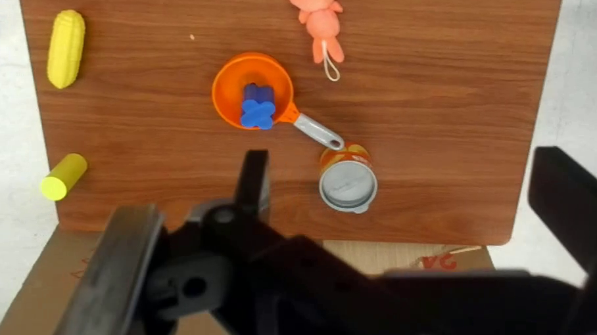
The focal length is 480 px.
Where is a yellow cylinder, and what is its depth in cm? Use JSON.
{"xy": [56, 184], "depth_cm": 54.0}
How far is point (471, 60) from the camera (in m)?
0.543
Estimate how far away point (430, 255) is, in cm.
63.3
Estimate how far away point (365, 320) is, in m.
0.074
